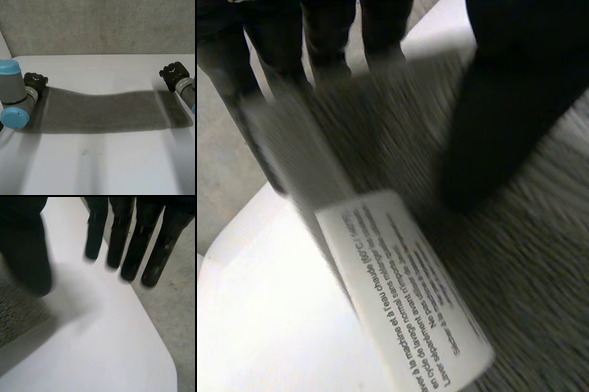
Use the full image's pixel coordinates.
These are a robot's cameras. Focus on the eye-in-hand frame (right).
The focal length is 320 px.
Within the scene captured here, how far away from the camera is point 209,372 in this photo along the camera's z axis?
0.948 feet

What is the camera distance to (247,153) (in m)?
0.518

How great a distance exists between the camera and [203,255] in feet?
1.774

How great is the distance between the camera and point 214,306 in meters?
0.370

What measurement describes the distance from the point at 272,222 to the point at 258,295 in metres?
0.118

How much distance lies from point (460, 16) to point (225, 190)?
452 millimetres

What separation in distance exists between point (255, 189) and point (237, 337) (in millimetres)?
300

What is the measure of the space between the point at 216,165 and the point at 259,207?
0.107 metres

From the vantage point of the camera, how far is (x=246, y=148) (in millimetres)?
514

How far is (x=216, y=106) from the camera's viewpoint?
1.566 feet

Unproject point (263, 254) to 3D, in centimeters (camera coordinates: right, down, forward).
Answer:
(-15.3, 6.9, 37.2)

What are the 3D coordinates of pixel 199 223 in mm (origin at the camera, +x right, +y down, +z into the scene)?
(-329, 47, 529)

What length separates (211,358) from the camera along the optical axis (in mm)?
301

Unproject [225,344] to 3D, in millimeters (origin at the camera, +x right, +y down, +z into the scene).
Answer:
(-162, 144, 300)

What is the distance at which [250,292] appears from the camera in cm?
33.4

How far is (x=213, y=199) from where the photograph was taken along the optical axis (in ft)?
1.719

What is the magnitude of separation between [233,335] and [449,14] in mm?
498
